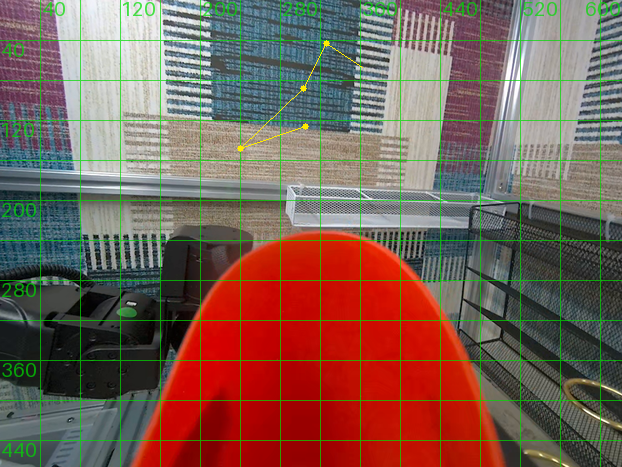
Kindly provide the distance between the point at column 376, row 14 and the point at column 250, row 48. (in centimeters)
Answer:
~24.3 centimeters
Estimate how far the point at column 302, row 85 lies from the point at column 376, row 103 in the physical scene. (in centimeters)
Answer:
~15.3 centimeters
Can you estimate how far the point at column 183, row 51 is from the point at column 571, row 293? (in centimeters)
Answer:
~79.4 centimeters
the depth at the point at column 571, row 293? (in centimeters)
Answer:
~54.5 centimeters
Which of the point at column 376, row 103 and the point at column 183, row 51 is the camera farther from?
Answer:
the point at column 376, row 103
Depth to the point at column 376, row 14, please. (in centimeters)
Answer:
~55.5 centimeters
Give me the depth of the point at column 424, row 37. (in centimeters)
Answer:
~58.4 centimeters
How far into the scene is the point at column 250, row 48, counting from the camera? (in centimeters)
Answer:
~52.4 centimeters
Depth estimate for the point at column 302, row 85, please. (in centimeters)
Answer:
~55.7 centimeters
